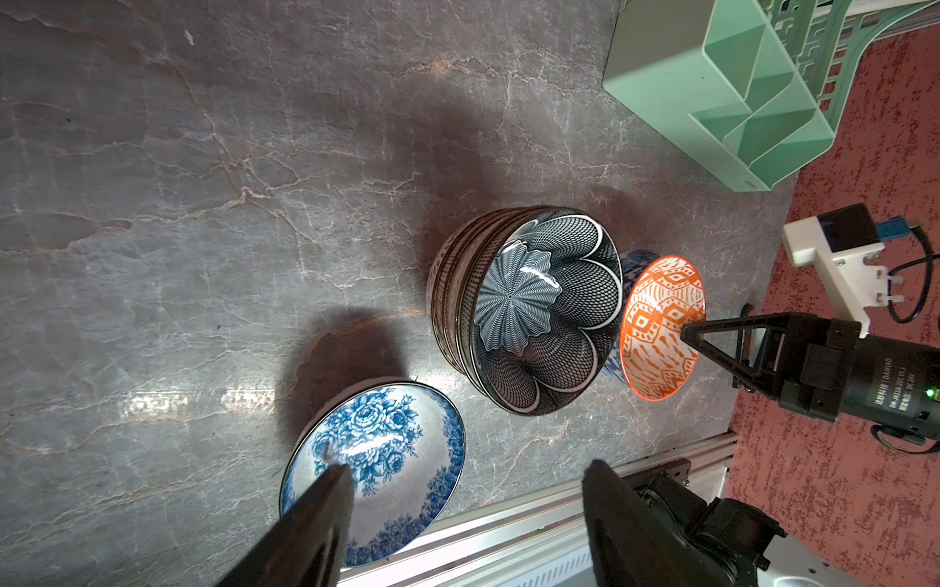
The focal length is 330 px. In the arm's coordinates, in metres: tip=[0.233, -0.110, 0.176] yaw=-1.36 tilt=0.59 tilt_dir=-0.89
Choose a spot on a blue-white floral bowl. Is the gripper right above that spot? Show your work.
Blue-white floral bowl: at (393, 431)
Where the gripper would land: (345, 322)
Gap right in the image ~ 0.028 m
Gap up in the image ~ -0.085 m
Image right, in the arm's axes = (cos(yaw), sin(yaw)) = (cos(-1.36), sin(-1.36)) = (0.209, -0.978)
Image up, in the arm's axes = (-sin(yaw), cos(yaw)) = (0.978, 0.209)
Move = gap right * image right + gap up * image up = 0.028 * (0.209, -0.978) + (-0.085) * (0.978, 0.209) = (-0.077, -0.045) m
New position = tip + move = (0.233, -0.110) + (-0.077, -0.045) = (0.156, -0.155) m
Distance to move = sqrt((-0.077)**2 + (-0.045)**2) = 0.089 m
Lined up (within 0.02 m)? 0.089 >= 0.02, so no
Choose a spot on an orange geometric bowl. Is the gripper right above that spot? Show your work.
Orange geometric bowl: at (664, 304)
Where the gripper would land: (345, 322)
Gap right in the image ~ 0.280 m
Gap up in the image ~ -0.010 m, after correcting for the viewing angle (in raw pixels, the point is above the landing spot)
Image right, in the arm's axes = (cos(yaw), sin(yaw)) = (cos(-1.36), sin(-1.36)) = (0.209, -0.978)
Image up, in the arm's axes = (-sin(yaw), cos(yaw)) = (0.978, 0.209)
Move = gap right * image right + gap up * image up = 0.280 * (0.209, -0.978) + (-0.010) * (0.978, 0.209) = (0.049, -0.276) m
New position = tip + move = (0.233, -0.110) + (0.049, -0.276) = (0.282, -0.386) m
Distance to move = sqrt(0.049**2 + (-0.276)**2) = 0.280 m
Lined up (within 0.02 m)? 0.280 >= 0.02, so no
